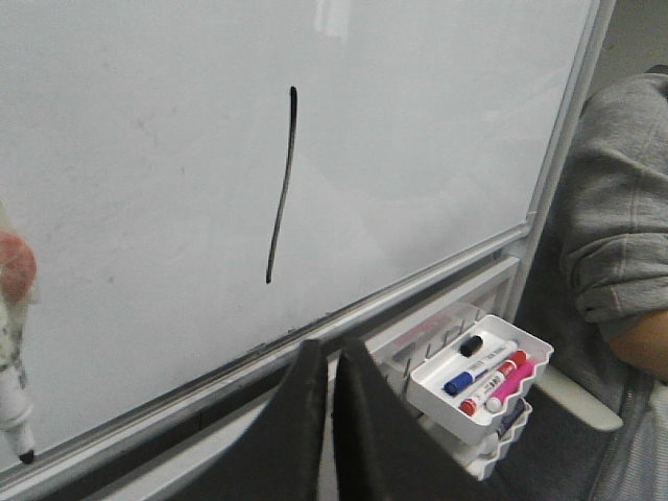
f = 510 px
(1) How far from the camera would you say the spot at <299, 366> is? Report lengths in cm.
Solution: Its depth is about 9.6cm.
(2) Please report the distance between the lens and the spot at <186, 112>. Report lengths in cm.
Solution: Its depth is about 20.0cm.
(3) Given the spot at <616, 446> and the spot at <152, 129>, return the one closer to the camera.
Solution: The spot at <152, 129> is closest.
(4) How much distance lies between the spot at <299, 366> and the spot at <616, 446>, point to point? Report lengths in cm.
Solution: About 66.6cm, straight-line.
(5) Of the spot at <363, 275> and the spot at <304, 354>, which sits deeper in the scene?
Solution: The spot at <363, 275> lies farther out.
